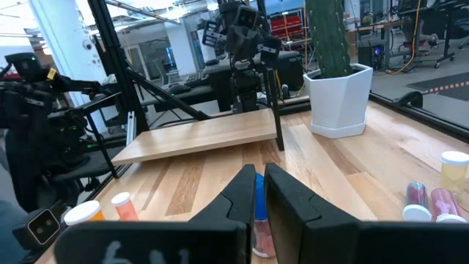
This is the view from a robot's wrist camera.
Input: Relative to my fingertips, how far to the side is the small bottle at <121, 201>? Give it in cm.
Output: Best guess: 19.2 cm left.
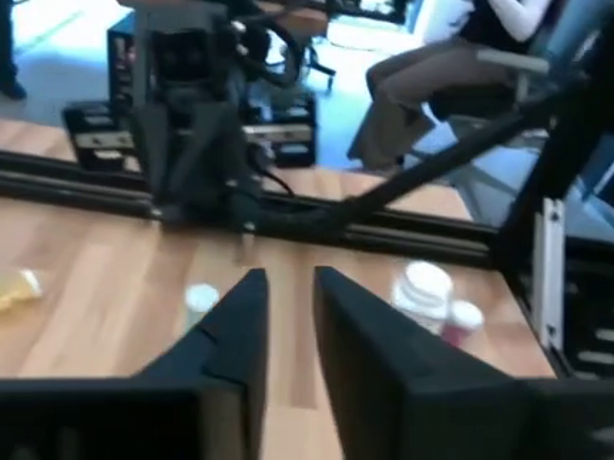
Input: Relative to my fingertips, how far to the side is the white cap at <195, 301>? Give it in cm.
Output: Best guess: 5.3 cm left.
